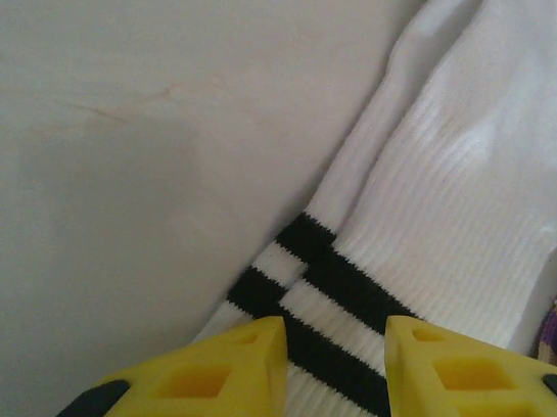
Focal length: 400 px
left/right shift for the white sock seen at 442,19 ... 0.03 m to the right
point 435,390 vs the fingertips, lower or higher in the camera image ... lower
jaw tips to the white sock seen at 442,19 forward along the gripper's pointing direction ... 0.05 m
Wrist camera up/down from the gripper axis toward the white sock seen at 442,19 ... up
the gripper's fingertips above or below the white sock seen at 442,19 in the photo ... below
